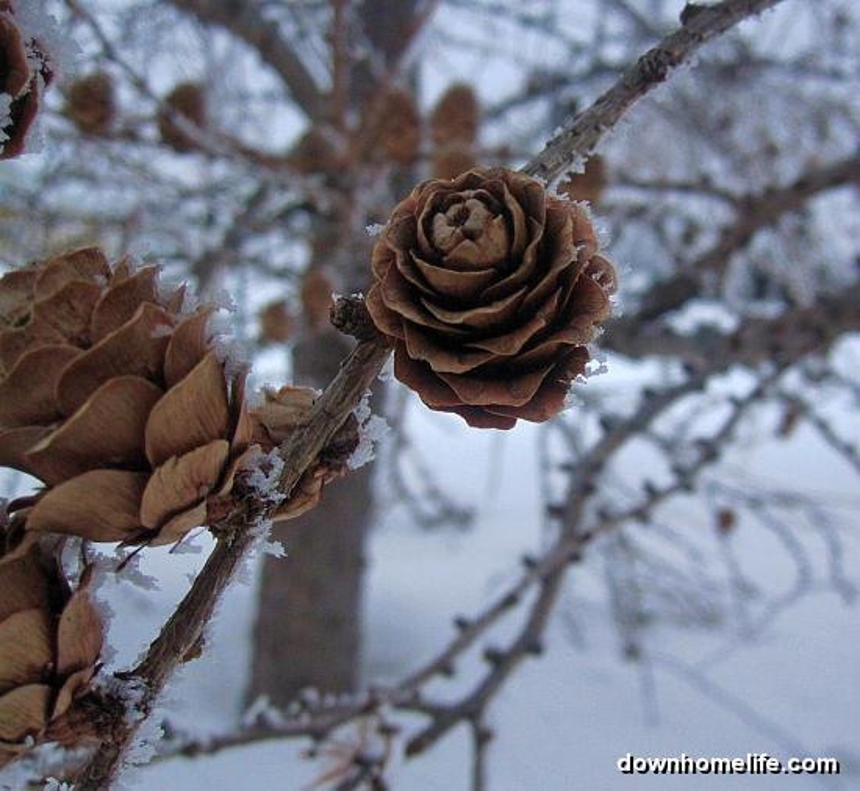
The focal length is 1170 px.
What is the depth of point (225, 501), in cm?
11.8
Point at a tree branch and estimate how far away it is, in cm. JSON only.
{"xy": [232, 557], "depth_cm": 11.9}
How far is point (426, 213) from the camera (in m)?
0.121
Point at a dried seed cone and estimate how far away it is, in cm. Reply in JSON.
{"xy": [490, 294], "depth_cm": 11.8}
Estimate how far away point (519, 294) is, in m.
0.117
